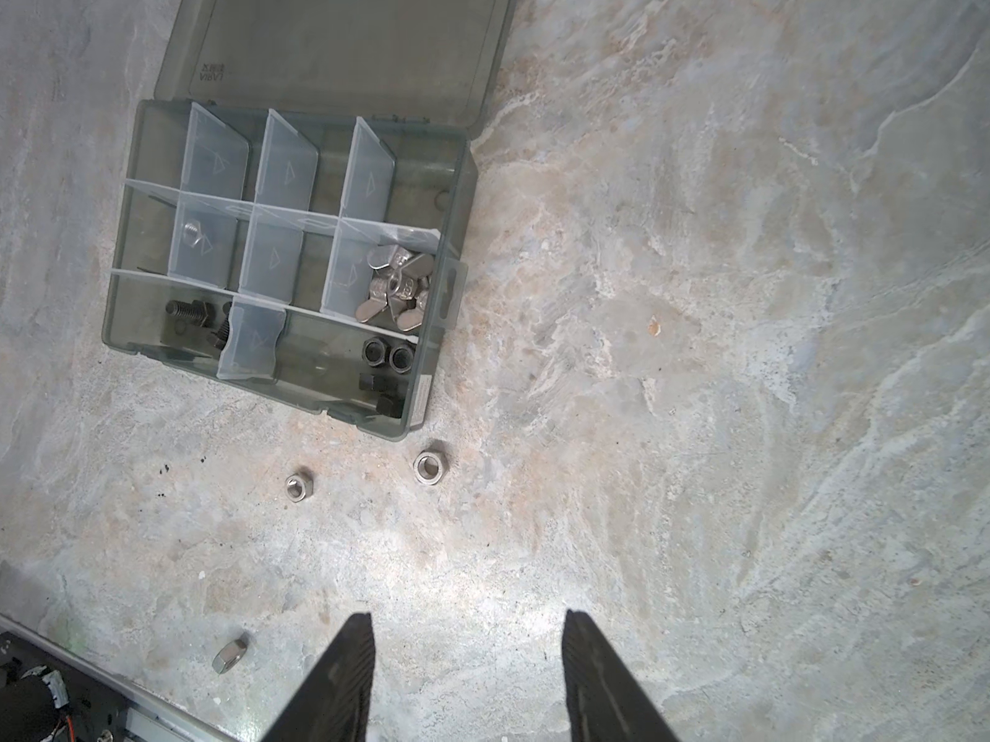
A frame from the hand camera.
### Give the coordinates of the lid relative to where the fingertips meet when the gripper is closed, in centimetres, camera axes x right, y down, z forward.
(-9.6, -31.6, 25.0)

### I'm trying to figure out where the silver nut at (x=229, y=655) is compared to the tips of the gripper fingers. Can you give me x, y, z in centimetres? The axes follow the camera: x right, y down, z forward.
(-20.7, 15.9, 27.2)

